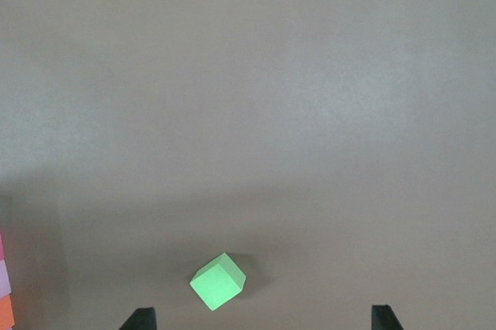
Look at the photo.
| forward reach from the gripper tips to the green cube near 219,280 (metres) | 0.398 |
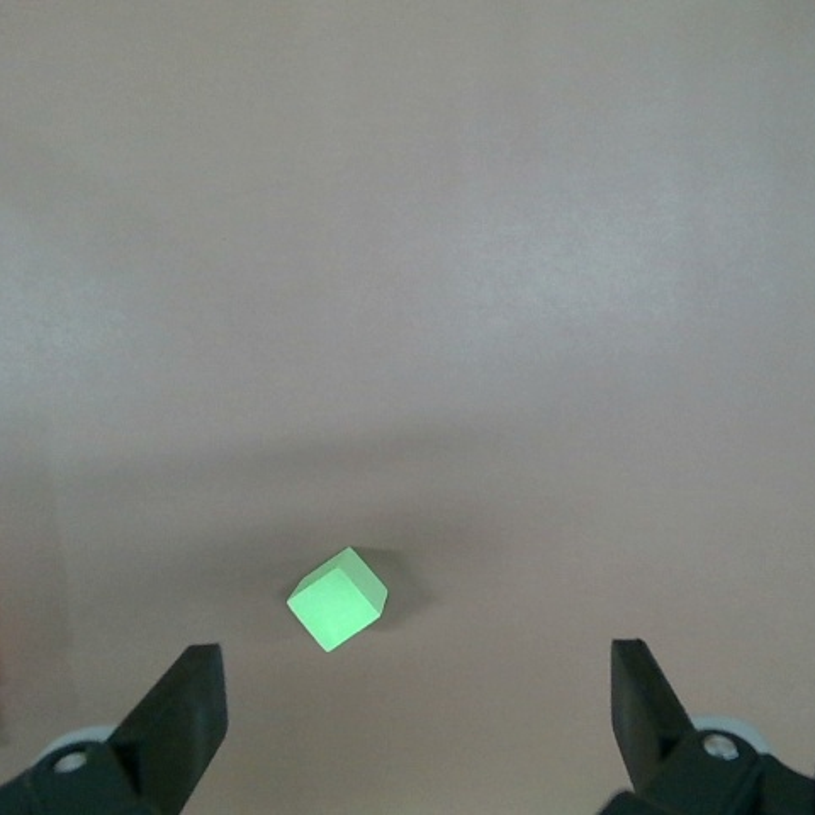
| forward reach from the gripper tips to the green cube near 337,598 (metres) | 0.398 |
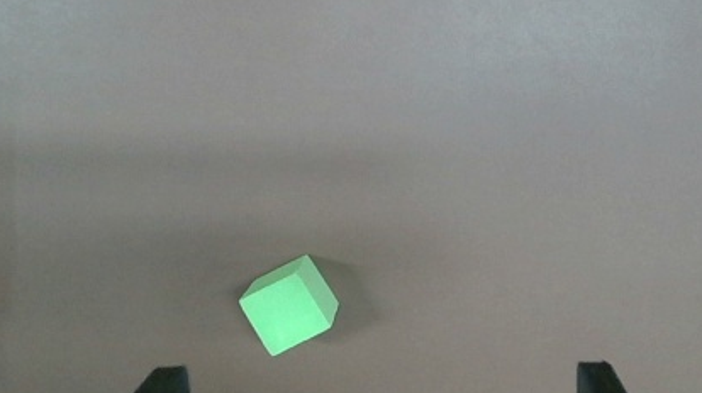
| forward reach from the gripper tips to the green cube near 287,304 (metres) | 0.397 |
